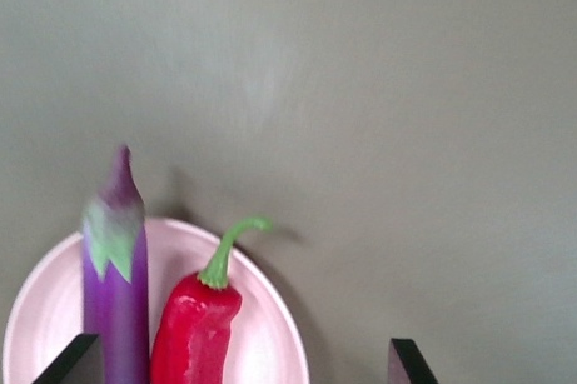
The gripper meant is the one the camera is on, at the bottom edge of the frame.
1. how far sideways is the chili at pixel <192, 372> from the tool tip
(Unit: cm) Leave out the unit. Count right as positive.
-3.9
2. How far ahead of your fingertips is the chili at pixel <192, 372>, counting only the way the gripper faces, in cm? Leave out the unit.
11.0
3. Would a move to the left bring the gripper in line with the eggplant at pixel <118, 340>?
yes
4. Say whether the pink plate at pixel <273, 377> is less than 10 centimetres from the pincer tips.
no
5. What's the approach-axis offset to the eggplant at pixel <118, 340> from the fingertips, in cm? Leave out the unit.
10.3
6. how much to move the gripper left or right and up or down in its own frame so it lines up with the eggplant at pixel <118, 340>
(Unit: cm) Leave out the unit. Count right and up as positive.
[-7.8, -3.5]
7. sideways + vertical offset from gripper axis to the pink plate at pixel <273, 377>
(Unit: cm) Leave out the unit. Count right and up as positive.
[0.8, -7.3]
